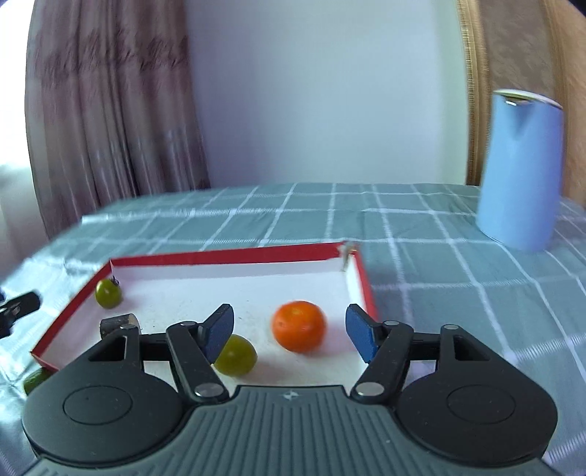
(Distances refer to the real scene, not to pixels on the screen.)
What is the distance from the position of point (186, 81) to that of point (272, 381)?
142.5 centimetres

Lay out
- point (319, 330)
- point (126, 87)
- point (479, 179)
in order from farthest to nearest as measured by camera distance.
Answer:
1. point (126, 87)
2. point (479, 179)
3. point (319, 330)

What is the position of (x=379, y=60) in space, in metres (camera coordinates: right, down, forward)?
(0.328, -0.679, 0.806)

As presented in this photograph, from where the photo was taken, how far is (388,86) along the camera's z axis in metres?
0.842

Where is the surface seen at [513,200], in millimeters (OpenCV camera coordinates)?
(322, -65, 294)

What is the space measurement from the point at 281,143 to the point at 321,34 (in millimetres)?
511

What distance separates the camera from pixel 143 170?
100.4 cm

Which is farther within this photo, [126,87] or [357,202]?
[126,87]

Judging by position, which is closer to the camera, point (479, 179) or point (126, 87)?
point (479, 179)

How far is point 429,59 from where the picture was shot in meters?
0.718

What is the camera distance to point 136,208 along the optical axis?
0.619 metres

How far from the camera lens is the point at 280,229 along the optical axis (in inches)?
16.77

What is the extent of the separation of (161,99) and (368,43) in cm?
94.1

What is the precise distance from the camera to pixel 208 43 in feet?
3.341

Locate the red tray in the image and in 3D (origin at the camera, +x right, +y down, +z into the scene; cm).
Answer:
(234,253), at (-6.4, 1.0, 31.0)

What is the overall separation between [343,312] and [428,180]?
89.7 centimetres

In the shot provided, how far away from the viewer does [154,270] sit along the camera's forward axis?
0.322 m

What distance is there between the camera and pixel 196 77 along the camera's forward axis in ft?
3.727
